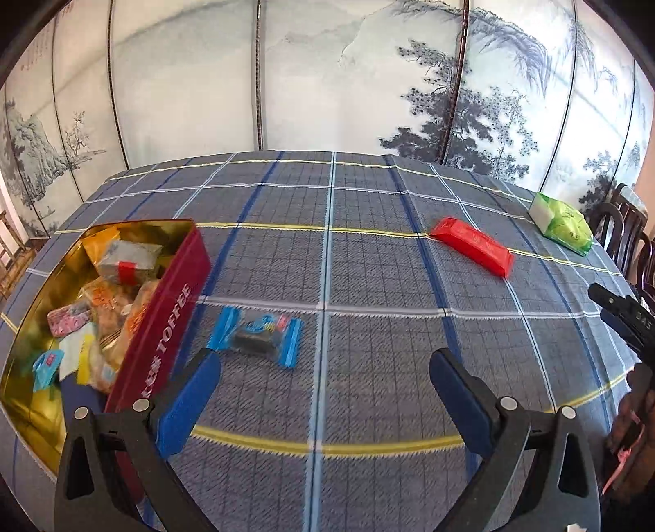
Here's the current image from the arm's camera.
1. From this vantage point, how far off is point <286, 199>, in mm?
It's 324 millimeters away.
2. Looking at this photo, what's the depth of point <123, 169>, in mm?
That's 605 millimeters.
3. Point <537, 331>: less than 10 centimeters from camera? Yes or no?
no
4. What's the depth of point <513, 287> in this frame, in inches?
Its depth is about 9 inches.
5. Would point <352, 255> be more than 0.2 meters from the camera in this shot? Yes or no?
yes
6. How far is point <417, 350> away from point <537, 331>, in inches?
Roughly 6 inches.
